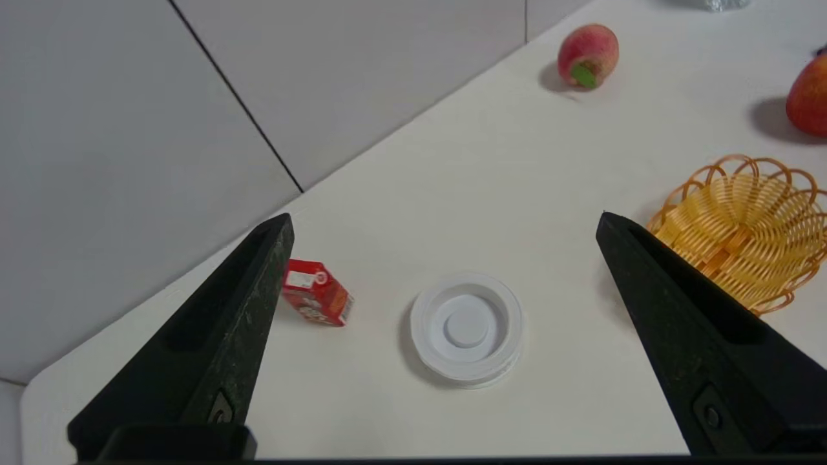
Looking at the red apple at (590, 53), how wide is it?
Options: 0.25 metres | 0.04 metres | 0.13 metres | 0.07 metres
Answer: 0.07 metres
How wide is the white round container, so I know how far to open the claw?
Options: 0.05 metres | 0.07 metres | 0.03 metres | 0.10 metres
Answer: 0.10 metres
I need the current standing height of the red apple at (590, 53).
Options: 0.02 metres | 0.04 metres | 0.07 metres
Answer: 0.07 metres
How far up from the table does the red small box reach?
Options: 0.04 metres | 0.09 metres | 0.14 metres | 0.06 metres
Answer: 0.09 metres
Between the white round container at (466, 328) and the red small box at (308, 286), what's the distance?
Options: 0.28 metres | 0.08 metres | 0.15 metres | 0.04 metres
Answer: 0.15 metres
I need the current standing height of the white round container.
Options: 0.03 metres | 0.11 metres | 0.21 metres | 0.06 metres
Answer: 0.03 metres
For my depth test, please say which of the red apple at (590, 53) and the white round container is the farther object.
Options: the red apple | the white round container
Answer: the red apple
